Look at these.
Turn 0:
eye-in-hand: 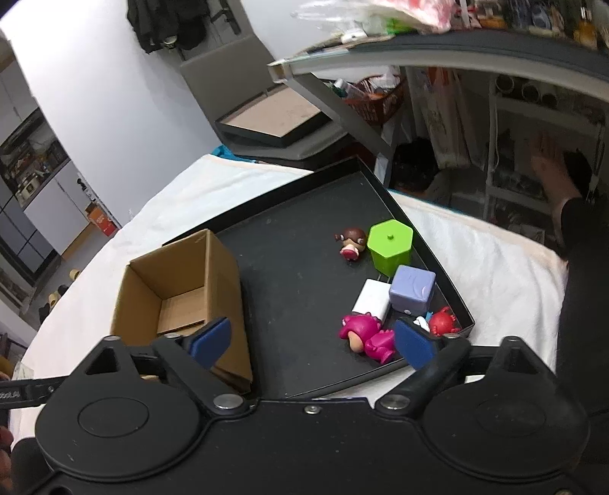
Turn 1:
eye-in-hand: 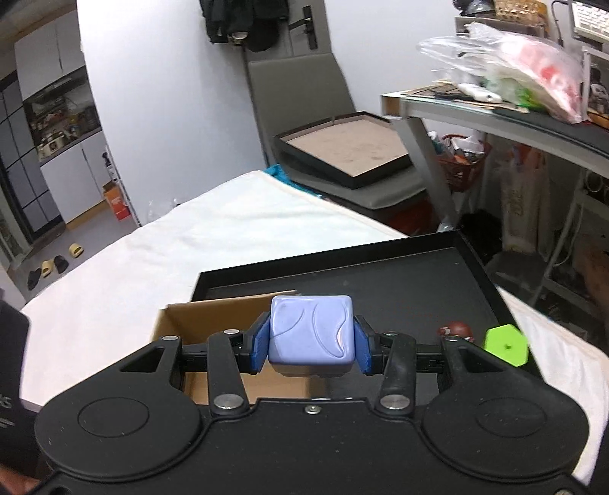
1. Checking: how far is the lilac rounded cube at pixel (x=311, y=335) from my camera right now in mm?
116 mm
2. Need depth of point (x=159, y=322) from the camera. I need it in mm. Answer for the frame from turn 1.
253 mm
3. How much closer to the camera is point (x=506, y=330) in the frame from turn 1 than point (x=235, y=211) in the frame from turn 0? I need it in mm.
246 mm
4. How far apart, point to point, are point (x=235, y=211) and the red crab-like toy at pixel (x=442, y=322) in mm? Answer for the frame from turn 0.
378 mm
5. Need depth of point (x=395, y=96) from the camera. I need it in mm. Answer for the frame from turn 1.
374 mm
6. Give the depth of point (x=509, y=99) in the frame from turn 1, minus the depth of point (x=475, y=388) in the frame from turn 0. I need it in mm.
254 mm
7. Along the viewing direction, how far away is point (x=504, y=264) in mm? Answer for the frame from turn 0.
283 mm
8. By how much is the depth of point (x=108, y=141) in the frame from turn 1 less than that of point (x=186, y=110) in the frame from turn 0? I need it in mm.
367 mm
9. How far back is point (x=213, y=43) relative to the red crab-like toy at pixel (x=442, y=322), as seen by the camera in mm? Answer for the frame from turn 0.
824 mm
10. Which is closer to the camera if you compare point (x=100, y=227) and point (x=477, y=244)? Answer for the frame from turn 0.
point (x=477, y=244)
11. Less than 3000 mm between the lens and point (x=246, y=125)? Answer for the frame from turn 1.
yes
